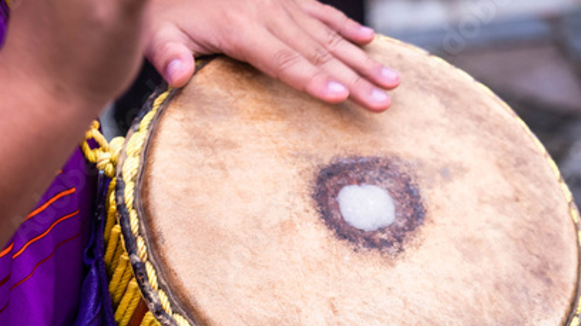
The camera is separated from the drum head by 25 inches.
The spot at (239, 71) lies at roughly 29 inches from the camera.
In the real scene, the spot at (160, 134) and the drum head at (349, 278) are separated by 6 inches, point to point.
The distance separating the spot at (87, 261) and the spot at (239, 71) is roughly 6 inches.
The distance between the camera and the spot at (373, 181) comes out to 27 inches.
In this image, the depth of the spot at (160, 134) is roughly 27 inches.
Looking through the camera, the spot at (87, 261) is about 27 inches away.
